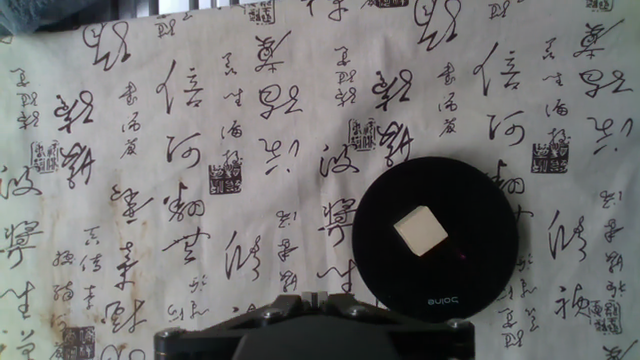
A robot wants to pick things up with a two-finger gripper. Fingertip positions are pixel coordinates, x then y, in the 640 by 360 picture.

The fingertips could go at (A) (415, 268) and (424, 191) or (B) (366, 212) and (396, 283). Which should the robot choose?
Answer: A

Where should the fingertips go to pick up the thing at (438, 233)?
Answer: [[393, 246], [441, 213]]

